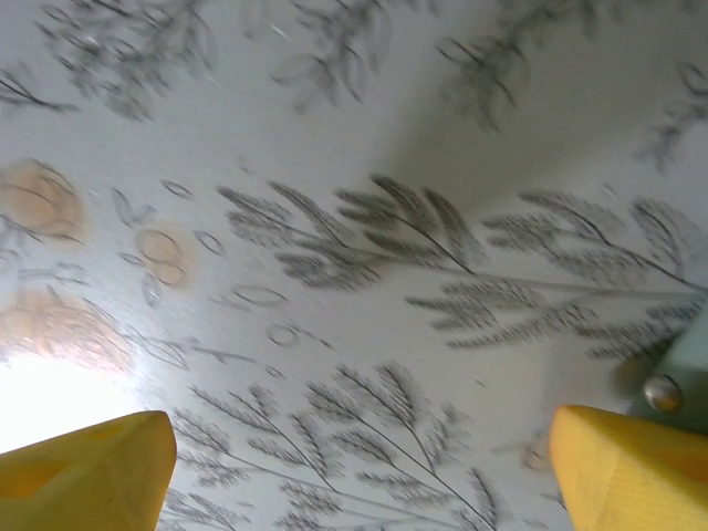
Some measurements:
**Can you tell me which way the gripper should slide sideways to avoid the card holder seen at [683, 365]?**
left

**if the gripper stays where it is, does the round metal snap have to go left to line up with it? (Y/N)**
Y

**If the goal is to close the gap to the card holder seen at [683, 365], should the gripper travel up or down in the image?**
up

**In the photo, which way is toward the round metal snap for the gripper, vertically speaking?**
up

